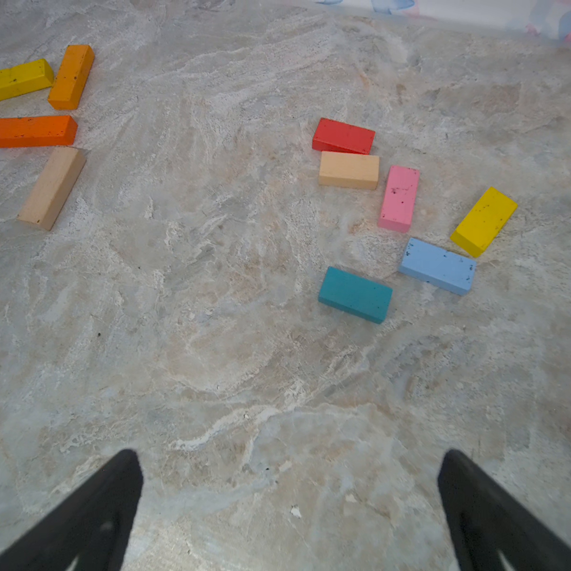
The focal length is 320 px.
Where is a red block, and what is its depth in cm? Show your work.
Pixel: (339, 137)
Edges: (314, 132), (371, 146)
Apparent size = √((371 - 314)² + (146 - 132)²) = 59 px
True size ≈ 6.1 cm
Depth = focal length × true size / apparent size = 320 × 6.1 / 59 = 33.1 cm
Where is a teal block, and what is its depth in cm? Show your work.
Pixel: (352, 294)
Edges: (322, 283), (388, 307)
Apparent size = √((388 - 322)² + (307 - 283)²) = 70 px
True size ≈ 6.1 cm
Depth = focal length × true size / apparent size = 320 × 6.1 / 70 = 27.9 cm
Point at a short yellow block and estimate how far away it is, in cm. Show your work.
Pixel: (479, 229)
Edges: (463, 248), (504, 195)
Apparent size = √((504 - 463)² + (248 - 195)²) = 67 px
True size ≈ 6.6 cm
Depth = focal length × true size / apparent size = 320 × 6.6 / 67 = 31.5 cm
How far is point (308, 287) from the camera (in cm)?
30.1
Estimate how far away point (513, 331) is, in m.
0.280
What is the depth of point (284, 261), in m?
0.310
